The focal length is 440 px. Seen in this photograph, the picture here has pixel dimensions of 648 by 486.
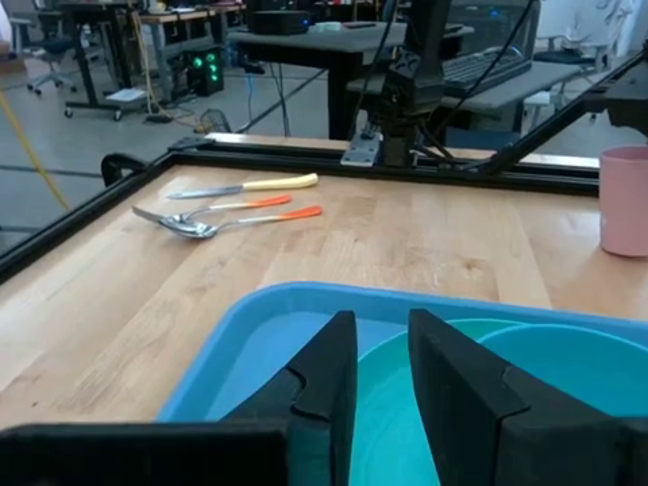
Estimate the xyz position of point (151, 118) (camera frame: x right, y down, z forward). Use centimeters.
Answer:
(-146.2, -106.1, 375.4)

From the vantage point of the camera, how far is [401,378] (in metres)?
0.301

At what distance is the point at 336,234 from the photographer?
0.515 m

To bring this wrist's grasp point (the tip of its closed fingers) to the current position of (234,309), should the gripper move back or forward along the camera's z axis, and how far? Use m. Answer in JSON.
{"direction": "forward", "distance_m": 0.254}

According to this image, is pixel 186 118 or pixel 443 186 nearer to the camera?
pixel 443 186

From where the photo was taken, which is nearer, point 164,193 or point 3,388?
point 3,388

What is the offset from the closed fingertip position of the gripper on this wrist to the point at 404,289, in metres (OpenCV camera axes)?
(0.064, 0.025, 0.311)

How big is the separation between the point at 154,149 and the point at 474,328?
3.178 meters

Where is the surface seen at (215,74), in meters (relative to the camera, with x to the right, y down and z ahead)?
(-1.060, -1.642, 4.304)

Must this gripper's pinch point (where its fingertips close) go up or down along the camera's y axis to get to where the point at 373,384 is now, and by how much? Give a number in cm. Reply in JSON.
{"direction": "down", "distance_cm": 7.2}

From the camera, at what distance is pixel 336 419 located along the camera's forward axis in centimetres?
6.4

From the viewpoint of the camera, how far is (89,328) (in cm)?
37.9

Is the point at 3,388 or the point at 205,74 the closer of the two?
the point at 3,388

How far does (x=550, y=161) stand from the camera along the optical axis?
673 mm

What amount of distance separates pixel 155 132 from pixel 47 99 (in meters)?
1.869

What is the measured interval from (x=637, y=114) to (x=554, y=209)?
0.191 m

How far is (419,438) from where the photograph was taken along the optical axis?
0.268 meters

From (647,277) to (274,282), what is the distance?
375 millimetres

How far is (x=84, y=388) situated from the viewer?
0.322 metres

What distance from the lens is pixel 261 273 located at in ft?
1.469

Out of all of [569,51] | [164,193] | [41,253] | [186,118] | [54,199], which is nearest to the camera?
[41,253]

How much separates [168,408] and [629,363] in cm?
27.6

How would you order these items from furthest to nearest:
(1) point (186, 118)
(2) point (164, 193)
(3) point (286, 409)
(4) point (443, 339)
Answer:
(1) point (186, 118) → (2) point (164, 193) → (4) point (443, 339) → (3) point (286, 409)

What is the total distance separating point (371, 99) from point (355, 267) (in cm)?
30.5

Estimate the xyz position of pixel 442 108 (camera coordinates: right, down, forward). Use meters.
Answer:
(0.223, -0.253, 0.819)

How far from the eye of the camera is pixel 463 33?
1.204 meters

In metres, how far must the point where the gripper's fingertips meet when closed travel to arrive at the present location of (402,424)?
0.196
